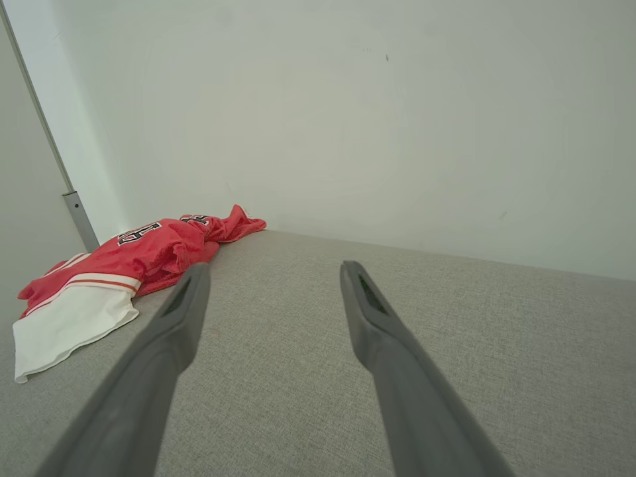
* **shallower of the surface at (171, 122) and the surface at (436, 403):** The surface at (436, 403)
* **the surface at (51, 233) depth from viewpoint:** 943 millimetres
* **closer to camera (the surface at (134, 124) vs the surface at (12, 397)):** The surface at (12, 397)
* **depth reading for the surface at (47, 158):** 923 millimetres
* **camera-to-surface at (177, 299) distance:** 90 millimetres
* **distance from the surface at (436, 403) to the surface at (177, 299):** 72 millimetres
